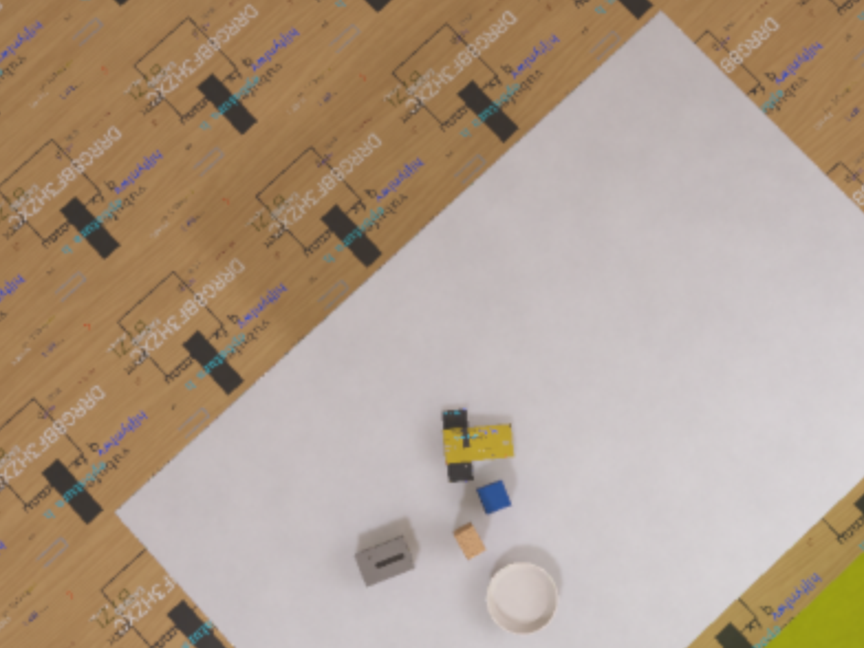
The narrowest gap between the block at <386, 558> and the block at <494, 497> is 10.9 cm.
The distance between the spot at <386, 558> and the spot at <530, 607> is 19.5 cm.
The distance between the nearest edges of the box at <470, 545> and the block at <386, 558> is 6.1 cm.
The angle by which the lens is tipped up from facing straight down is 9 deg.
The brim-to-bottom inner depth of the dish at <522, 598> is 1.7 cm.
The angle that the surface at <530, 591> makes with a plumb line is 90 deg.
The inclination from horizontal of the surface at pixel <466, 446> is 8 deg.
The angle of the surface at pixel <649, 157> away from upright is 90 deg.
